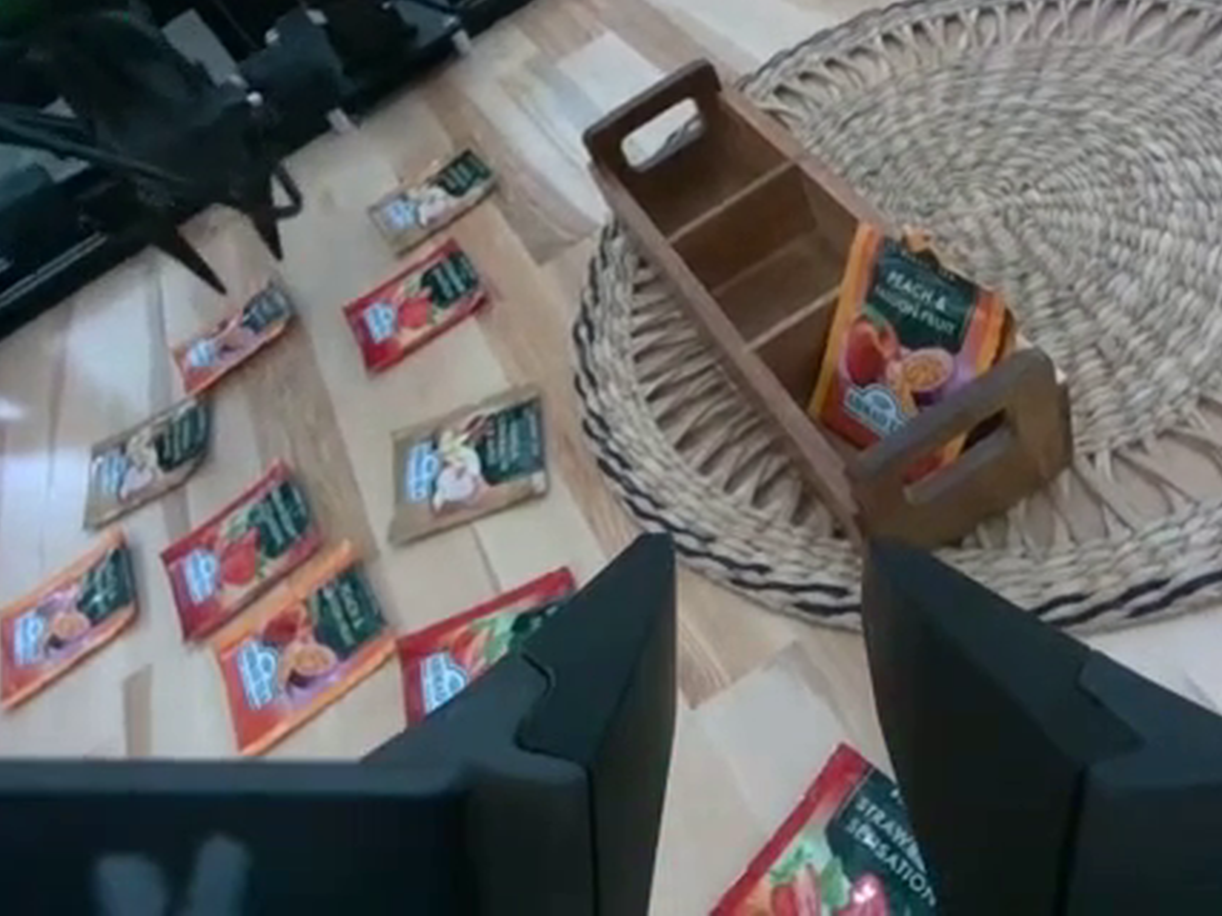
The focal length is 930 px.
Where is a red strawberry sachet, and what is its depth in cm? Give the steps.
Position in the image: (433, 296)
Edge pixels: (358, 343), (472, 267)
Apparent size = √((472 − 358)² + (343 − 267)²) = 137 px
Real size ≈ 7.5 cm
Distance from the camera = focal length × real size / apparent size = 930 × 7.5 / 137 = 50.9 cm
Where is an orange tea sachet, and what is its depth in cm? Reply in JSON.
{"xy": [922, 327], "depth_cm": 30.4}
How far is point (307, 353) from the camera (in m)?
0.53
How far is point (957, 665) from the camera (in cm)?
7.7
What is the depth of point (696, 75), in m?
0.43
